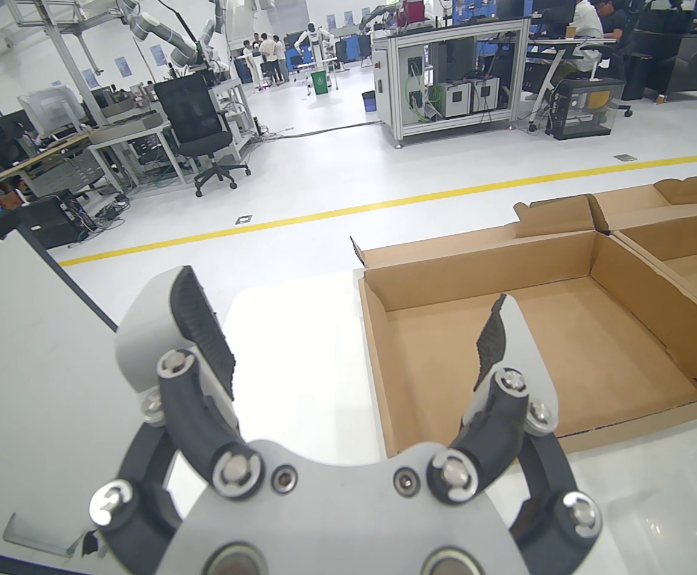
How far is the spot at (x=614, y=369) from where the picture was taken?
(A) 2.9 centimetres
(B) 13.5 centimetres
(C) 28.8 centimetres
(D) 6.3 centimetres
(C) 28.8 centimetres
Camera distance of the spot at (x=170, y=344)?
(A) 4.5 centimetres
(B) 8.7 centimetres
(B) 8.7 centimetres
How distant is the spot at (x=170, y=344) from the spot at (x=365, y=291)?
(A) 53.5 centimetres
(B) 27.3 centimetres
(B) 27.3 centimetres
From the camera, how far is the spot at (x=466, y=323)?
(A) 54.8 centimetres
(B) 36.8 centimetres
(B) 36.8 centimetres
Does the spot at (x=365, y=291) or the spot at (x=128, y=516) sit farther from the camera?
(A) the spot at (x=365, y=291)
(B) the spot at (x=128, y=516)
(A) the spot at (x=365, y=291)
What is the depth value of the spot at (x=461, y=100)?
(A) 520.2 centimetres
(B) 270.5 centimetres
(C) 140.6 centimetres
(B) 270.5 centimetres
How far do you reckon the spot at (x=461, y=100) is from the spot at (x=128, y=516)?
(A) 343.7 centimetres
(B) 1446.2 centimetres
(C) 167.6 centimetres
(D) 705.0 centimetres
(A) 343.7 centimetres
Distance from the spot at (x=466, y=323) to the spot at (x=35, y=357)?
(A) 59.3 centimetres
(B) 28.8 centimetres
(A) 59.3 centimetres
